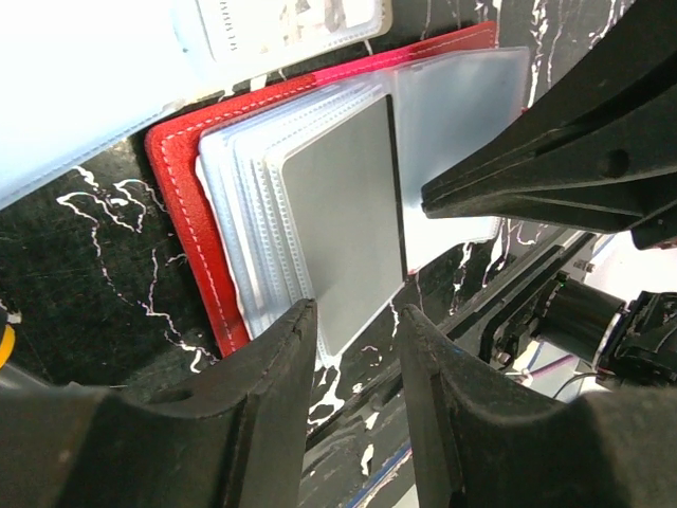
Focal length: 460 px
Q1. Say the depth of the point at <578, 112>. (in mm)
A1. Approximately 131 millimetres.

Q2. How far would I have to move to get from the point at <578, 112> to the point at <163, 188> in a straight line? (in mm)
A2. Approximately 119 millimetres.

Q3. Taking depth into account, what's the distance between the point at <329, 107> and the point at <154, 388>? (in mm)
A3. Approximately 104 millimetres.

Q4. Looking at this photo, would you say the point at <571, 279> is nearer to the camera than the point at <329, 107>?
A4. No.

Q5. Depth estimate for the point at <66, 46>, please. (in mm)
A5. Approximately 80 millimetres.

